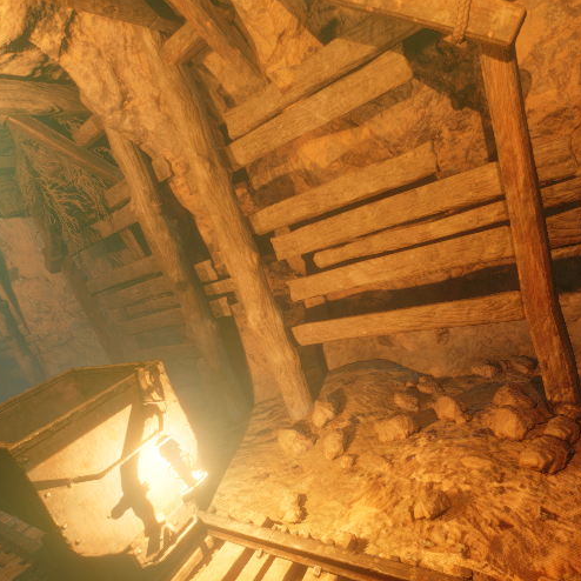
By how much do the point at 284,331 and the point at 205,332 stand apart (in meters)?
1.18

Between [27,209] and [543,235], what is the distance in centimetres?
674

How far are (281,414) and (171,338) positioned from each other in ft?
9.53

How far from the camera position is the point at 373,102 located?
3.39m

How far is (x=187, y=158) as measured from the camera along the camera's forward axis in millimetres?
4009

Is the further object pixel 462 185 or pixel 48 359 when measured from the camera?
pixel 48 359

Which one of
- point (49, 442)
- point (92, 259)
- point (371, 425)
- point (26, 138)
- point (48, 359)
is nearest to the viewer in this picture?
point (49, 442)

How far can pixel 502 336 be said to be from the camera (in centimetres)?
391

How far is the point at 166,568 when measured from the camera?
2.67 metres

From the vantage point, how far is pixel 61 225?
228 inches

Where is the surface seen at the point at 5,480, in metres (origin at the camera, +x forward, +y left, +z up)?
(2.27, 1.74, -1.17)

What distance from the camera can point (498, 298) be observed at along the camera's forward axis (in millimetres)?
3052

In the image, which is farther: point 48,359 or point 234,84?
point 48,359

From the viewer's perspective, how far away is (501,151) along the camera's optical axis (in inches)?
98.9

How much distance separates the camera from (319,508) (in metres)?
2.95

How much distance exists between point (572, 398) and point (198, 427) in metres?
4.32

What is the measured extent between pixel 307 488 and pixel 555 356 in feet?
7.49

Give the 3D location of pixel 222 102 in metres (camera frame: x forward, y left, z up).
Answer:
(4.08, 0.69, 1.92)

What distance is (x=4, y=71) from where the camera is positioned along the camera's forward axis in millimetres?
4025

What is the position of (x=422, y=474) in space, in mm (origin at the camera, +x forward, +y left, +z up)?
(2733, -1009, -1407)

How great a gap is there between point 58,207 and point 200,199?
2.48 metres

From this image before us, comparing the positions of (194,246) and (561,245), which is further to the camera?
(194,246)

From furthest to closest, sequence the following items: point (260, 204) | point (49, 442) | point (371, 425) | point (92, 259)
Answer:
point (92, 259) > point (260, 204) > point (371, 425) > point (49, 442)
